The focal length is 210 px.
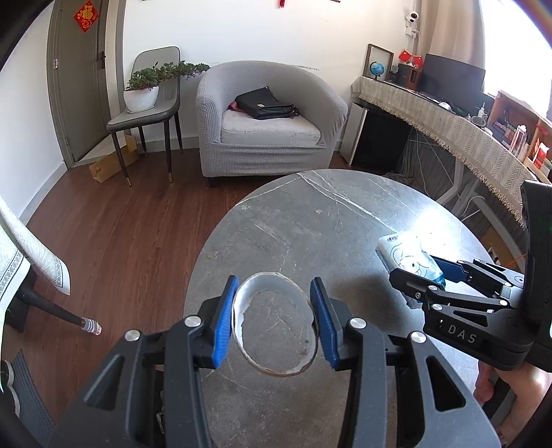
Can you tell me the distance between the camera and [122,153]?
121.4 centimetres

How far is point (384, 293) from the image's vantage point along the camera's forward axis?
0.187 m

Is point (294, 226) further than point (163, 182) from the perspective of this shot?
No

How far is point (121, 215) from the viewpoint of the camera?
3.026ft

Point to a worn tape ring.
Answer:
(276, 326)

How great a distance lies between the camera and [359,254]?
221 mm

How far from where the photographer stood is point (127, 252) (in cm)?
77.1

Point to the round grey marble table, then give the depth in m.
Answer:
(331, 221), 0.254 m

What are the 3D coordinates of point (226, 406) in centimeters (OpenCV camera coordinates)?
(-3.4, 12.6, 10.7)

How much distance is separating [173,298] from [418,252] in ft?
2.442

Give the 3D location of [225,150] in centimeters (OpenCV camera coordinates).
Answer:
(-22.6, -35.8, 91.0)

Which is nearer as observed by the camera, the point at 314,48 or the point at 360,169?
the point at 314,48

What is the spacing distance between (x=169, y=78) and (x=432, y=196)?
1881mm

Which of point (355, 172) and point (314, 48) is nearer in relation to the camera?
point (355, 172)

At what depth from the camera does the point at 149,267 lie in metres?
0.740

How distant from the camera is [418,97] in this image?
0.767 meters

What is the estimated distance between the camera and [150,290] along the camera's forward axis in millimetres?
673

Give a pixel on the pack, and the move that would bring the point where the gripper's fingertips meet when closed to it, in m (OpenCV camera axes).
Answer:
[405,253], offset (0.121, -0.011, 0.036)

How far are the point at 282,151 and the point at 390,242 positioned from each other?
34.72 inches

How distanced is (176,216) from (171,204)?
104mm
